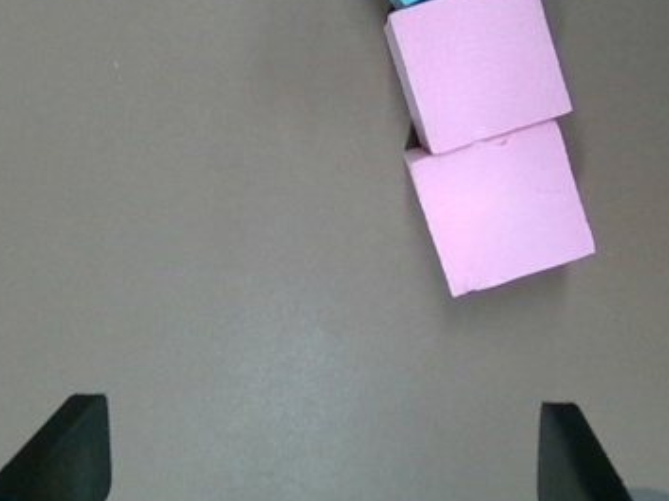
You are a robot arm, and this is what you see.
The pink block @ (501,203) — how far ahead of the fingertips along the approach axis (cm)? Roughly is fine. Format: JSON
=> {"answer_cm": 14}
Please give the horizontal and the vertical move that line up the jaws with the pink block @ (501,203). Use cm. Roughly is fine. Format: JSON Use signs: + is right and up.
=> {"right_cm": 6, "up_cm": 3}
